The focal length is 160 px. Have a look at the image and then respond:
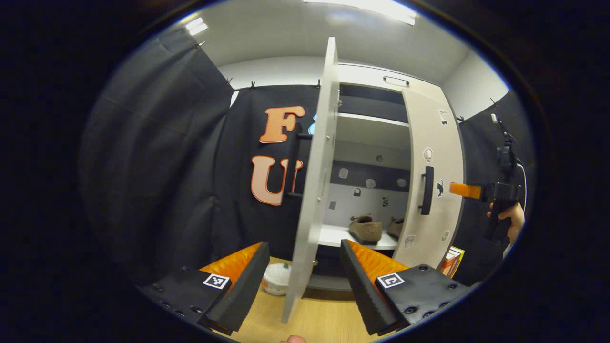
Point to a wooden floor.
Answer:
[324,318]

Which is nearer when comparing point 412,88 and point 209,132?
point 412,88

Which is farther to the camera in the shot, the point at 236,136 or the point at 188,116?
the point at 236,136

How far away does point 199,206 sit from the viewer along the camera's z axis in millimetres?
717

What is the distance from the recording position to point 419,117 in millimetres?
373

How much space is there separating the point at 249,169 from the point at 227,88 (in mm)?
674

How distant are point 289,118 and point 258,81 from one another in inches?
23.35

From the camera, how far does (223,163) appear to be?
85.0 cm

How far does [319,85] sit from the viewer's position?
2.941 feet

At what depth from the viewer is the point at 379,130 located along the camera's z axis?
1.631 ft

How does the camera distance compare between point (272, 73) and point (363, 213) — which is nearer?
point (363, 213)

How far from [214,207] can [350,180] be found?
2.663 feet

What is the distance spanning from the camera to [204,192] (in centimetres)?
75.2

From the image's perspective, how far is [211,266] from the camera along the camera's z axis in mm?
78

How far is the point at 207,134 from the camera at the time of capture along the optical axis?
0.738 meters

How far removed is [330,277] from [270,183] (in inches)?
25.35

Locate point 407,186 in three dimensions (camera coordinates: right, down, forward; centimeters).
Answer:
(49.5, 7.6, 61.3)

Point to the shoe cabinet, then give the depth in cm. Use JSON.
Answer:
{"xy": [371, 76], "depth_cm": 43.3}

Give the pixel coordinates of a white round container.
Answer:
(277, 278)

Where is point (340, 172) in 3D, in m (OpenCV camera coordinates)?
(0.164, -0.002, 0.677)
